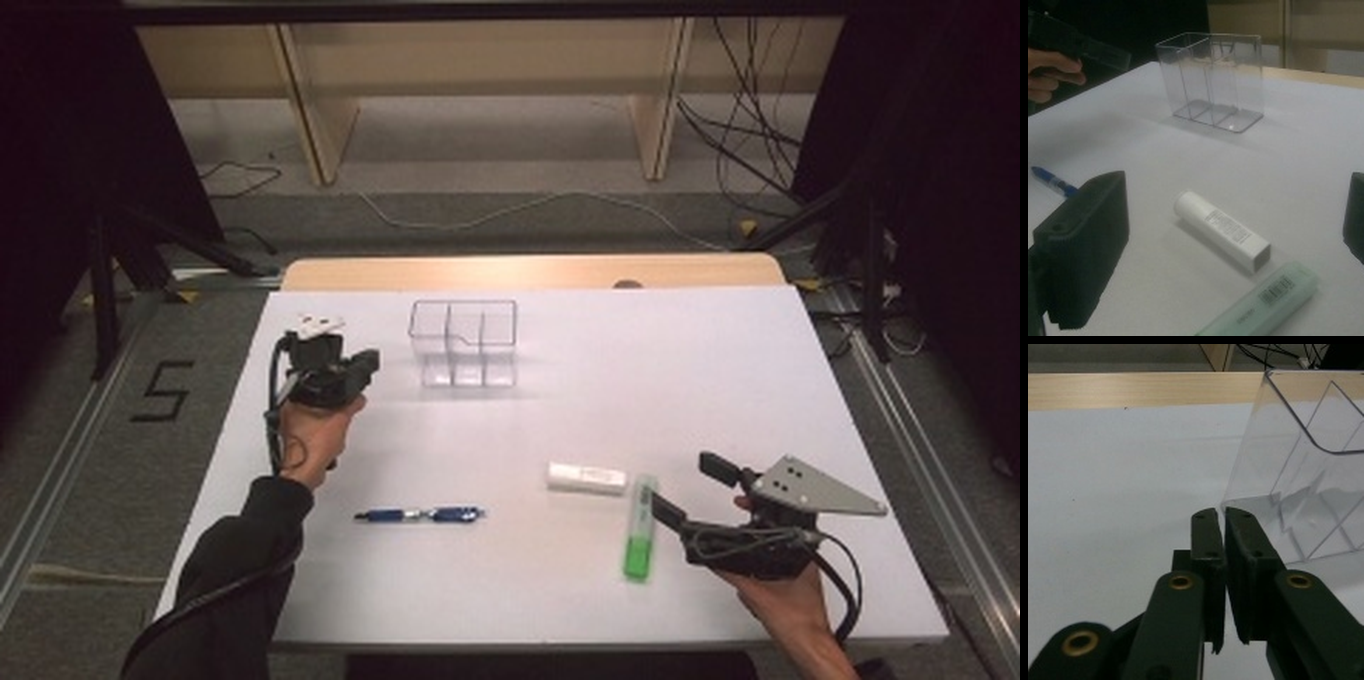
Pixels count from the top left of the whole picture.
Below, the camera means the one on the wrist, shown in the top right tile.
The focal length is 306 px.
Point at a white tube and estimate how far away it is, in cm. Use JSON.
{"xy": [1221, 230], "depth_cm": 22.7}
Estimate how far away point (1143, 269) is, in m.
0.234
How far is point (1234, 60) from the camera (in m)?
0.325
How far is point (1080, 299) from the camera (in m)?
0.067
